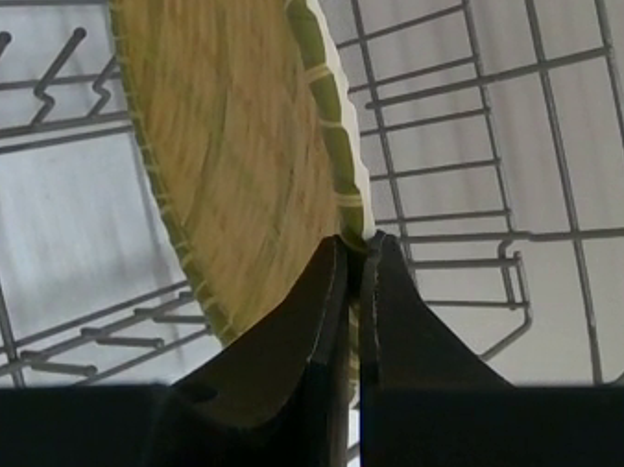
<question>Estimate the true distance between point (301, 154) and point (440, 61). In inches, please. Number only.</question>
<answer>11.6</answer>
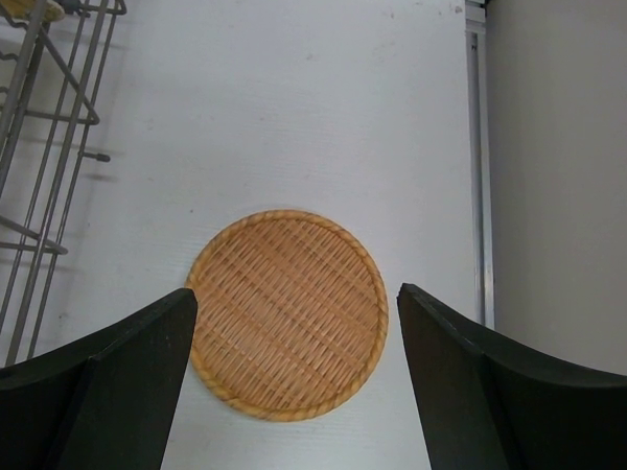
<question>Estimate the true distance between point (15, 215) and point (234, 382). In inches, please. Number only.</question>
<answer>9.1</answer>
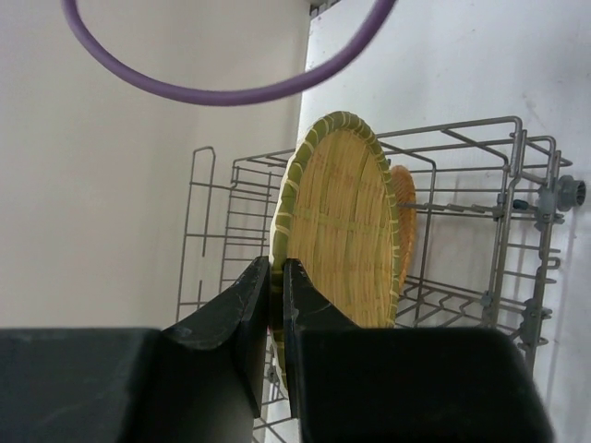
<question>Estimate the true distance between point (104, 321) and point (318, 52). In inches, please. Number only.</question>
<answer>26.1</answer>
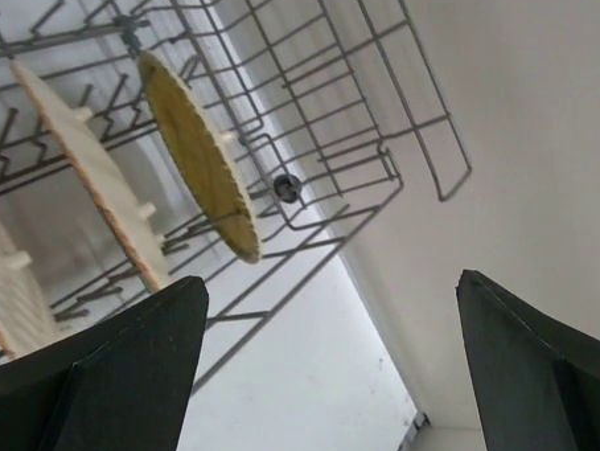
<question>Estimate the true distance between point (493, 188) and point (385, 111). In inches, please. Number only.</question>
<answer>5.6</answer>
